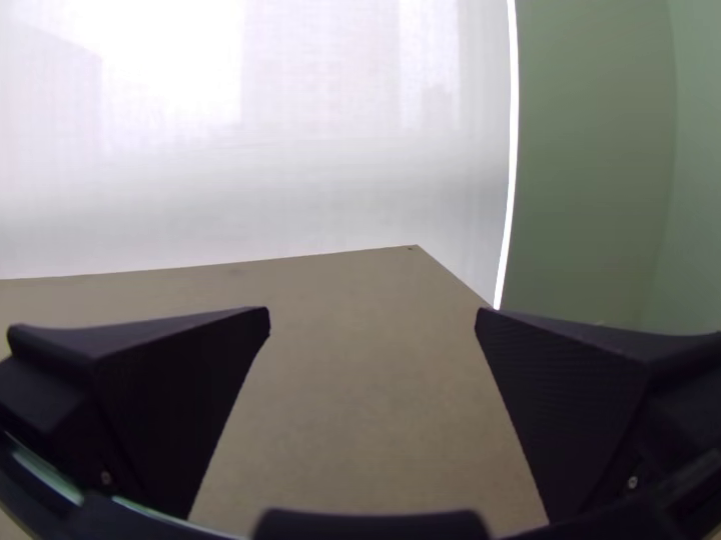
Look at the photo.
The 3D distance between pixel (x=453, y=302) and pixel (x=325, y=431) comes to 25 cm.
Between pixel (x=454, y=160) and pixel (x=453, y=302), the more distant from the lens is pixel (x=454, y=160).
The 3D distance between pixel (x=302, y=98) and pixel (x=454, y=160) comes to 33 cm.
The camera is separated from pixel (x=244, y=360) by 10 cm.
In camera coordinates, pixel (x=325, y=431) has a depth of 24 cm.
